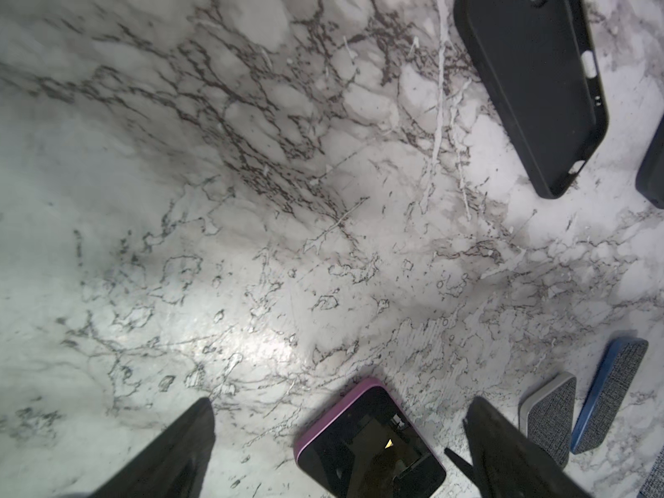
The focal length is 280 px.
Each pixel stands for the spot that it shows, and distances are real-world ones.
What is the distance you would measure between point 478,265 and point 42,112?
240mm

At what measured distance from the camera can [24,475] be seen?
4.95 inches

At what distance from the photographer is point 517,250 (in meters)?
0.214

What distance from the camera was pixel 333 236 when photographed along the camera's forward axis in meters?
0.155

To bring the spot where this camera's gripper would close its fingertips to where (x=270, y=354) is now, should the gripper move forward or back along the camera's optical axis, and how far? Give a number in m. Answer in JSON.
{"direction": "forward", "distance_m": 0.064}

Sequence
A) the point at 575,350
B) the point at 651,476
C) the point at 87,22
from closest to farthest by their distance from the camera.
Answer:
the point at 87,22, the point at 575,350, the point at 651,476

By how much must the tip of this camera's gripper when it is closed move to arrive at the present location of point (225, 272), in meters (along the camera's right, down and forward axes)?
(-0.053, -0.042, 0.045)

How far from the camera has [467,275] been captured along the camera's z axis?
200 mm

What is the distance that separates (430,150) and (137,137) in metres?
0.146

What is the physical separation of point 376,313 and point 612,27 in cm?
25.5

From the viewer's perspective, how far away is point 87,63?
10.4 centimetres

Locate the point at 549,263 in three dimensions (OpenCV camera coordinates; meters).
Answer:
(0.185, 0.012, 0.233)

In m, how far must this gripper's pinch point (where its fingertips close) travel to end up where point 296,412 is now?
0.093

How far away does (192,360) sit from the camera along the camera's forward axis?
0.141 metres

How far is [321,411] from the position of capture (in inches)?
7.07

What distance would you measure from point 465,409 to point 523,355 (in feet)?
0.239

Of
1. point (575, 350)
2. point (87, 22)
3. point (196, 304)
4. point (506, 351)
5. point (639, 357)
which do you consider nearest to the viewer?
point (87, 22)

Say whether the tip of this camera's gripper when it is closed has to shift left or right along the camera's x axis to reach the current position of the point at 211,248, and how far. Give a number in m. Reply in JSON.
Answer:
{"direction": "left", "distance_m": 0.058}

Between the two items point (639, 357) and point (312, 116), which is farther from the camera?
point (639, 357)

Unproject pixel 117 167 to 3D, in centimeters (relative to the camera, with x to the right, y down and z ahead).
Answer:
(-8.6, -3.1, 11.4)

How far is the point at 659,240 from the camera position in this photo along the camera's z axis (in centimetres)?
29.6

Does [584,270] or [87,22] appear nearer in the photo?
[87,22]

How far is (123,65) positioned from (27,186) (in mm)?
55

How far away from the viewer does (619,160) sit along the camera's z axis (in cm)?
23.6

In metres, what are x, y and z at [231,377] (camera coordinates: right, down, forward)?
(-0.055, 0.066, 0.151)

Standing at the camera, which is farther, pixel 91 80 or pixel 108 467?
pixel 108 467

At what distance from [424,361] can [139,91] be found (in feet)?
0.716
